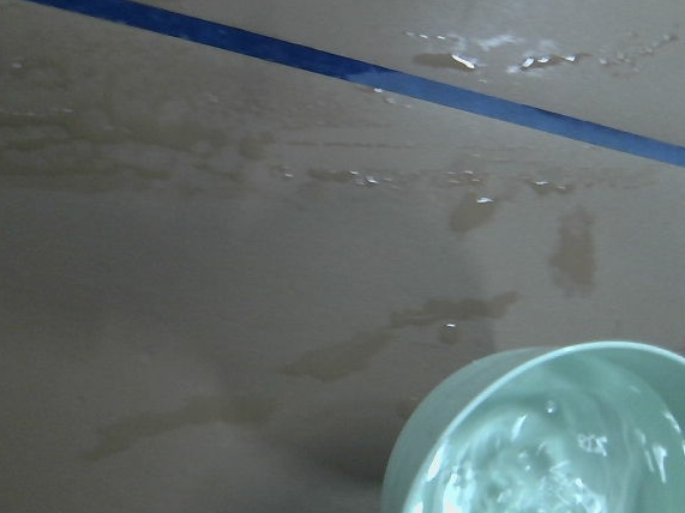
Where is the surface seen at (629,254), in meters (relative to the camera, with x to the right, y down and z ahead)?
(0.138, -0.001, 0.265)

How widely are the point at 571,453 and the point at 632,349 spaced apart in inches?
1.93

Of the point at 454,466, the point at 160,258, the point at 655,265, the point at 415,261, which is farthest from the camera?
the point at 655,265

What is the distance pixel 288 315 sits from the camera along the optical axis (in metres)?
0.230

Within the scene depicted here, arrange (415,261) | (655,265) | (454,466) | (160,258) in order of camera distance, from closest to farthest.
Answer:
(454,466) < (160,258) < (415,261) < (655,265)

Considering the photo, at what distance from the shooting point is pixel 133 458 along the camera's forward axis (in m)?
0.216

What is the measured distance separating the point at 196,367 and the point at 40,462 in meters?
0.065

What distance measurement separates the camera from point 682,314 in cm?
27.1

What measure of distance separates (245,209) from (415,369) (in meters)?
0.100

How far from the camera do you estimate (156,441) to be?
0.716 feet

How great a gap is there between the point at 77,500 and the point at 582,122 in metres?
0.269

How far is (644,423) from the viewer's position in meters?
0.198

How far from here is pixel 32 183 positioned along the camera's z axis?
21.1 centimetres

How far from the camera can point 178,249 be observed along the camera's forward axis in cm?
22.2

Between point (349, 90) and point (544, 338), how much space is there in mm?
142

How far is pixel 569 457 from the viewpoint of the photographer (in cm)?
20.4

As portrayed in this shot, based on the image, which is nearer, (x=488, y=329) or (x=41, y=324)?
(x=41, y=324)

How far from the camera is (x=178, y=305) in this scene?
8.71 inches

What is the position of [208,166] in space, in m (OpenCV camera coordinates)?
(-0.054, -0.036, 0.225)

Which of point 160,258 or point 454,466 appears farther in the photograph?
point 160,258

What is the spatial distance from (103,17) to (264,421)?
0.563 ft

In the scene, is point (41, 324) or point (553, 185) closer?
point (41, 324)

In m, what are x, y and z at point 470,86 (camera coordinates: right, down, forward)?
(0.058, -0.076, 0.250)
